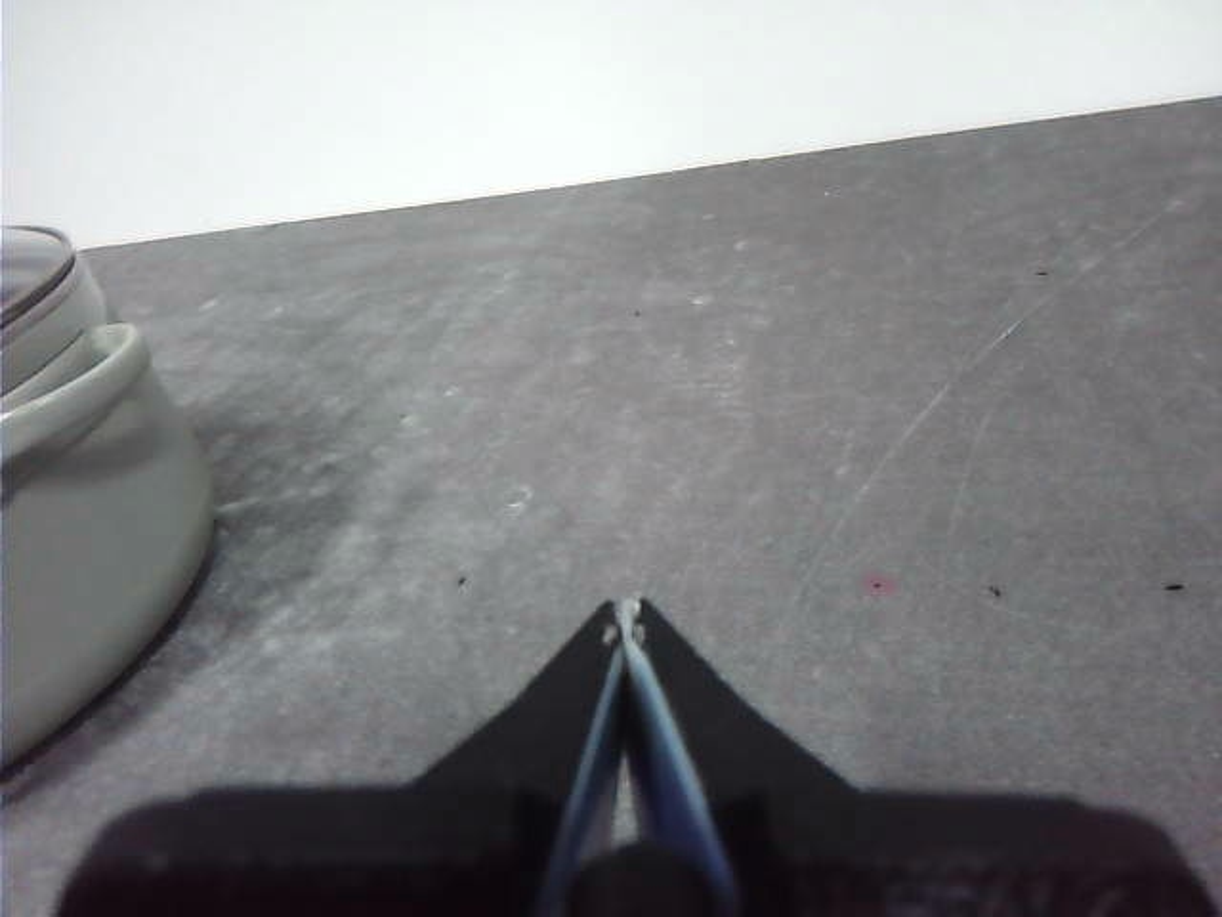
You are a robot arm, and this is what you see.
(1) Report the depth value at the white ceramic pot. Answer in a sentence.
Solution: From where the picture was taken, the white ceramic pot is about 29.4 cm away.
